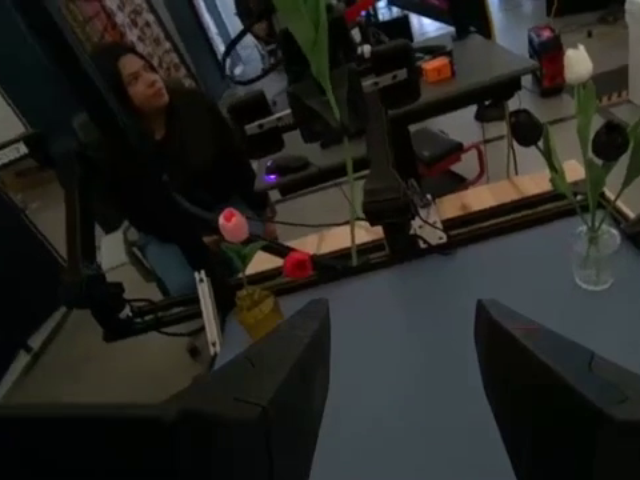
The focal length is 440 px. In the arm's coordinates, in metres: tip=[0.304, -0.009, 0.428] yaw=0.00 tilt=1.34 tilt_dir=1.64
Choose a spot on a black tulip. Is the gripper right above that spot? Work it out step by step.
Black tulip: pixel (611, 142)
Spot straight below the gripper: below the image
Gap right in the image: about 0.197 m
Gap up in the image: about 0.325 m
Image right, in the arm's axes = (cos(yaw), sin(yaw)) = (cos(0.00), sin(0.00)) = (1.000, 0.000)
Image up, in the arm's axes = (-sin(yaw), cos(yaw)) = (0.000, 1.000)
Move = gap right * image right + gap up * image up = 0.197 * (1.000, 0.000) + 0.325 * (0.000, 1.000) = (0.197, 0.325) m
Goal = tip + move = (0.304, -0.009) + (0.197, 0.325) = (0.501, 0.316) m
Distance to move = sqrt(0.197^2 + 0.325^2) = 0.380 m
Lined up (within 0.02 m)? 0.380 >= 0.02, so no
